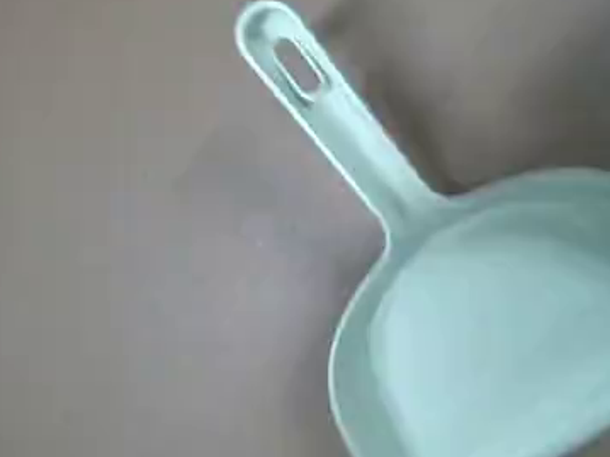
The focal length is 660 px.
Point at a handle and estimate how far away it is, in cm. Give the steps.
Position in the image: (318, 99)
Edge pixels: (247, 7), (415, 215)
Apparent span = sqrt((415 - 247)^2 + (215 - 7)^2) = 267 px
Real span ≈ 13.8 cm
Depth = focal length * real span / apparent span = 660 * 13.8 / 267 = 34.1 cm
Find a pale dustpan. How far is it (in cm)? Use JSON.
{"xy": [534, 306], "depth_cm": 38.5}
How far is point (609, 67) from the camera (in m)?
0.359
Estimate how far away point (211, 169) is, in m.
0.395
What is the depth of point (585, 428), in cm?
39.3
